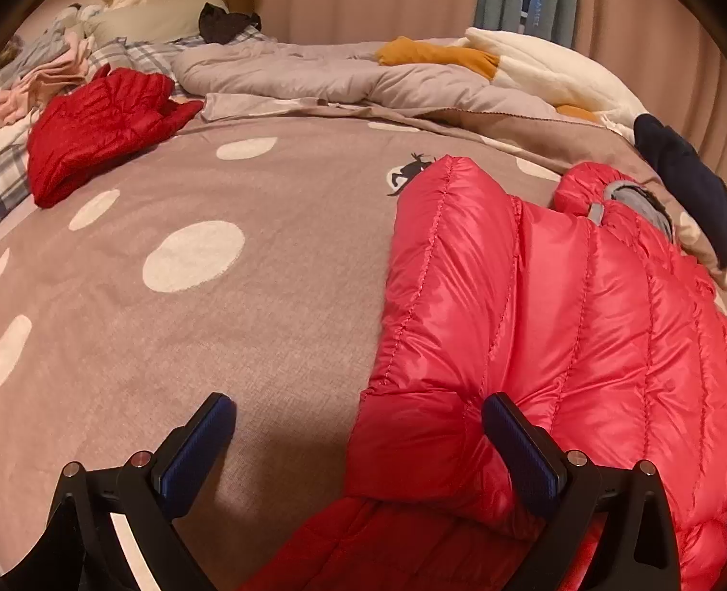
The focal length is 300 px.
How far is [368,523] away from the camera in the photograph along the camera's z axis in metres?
0.070

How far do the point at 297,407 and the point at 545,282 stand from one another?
12.5cm

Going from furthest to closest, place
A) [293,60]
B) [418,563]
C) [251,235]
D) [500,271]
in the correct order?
[293,60], [251,235], [500,271], [418,563]

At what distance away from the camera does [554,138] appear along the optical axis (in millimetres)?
273

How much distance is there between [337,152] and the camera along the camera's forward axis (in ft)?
0.838

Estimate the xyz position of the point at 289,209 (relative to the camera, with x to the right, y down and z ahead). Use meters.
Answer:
(-0.049, -0.058, 0.187)

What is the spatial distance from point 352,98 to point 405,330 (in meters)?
0.431

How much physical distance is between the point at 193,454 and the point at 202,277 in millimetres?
100

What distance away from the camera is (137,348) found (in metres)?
0.109

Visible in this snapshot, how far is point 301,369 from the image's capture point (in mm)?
112

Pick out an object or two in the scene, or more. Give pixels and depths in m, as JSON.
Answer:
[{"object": "bed", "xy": [208, 328], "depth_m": 0.120}]

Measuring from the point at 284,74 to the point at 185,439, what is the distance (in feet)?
1.932

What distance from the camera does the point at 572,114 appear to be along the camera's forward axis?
36.7cm

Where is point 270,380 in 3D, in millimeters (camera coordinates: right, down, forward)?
(-36, 32, 107)

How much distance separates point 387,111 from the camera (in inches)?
13.24

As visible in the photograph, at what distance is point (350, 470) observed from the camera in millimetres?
84

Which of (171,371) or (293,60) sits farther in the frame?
(293,60)

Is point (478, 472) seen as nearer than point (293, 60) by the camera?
Yes
